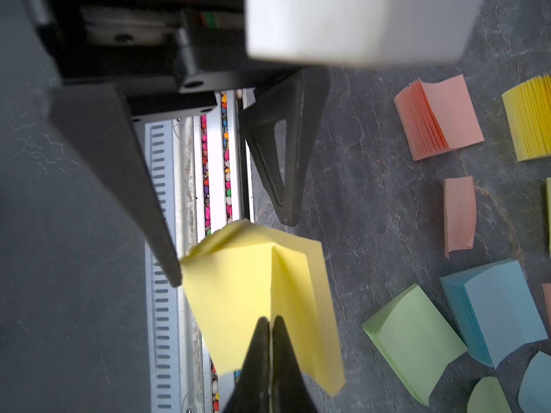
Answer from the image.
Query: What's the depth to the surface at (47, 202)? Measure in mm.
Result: approximately 321 mm
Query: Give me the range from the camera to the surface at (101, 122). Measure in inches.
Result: approximately 2.9 in
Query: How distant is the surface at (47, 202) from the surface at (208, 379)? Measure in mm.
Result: approximately 321 mm
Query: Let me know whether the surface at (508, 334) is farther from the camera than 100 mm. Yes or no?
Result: yes
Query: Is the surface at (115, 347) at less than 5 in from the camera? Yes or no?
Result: no
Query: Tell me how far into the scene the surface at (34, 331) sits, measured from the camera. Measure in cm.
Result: approximately 31.4 cm
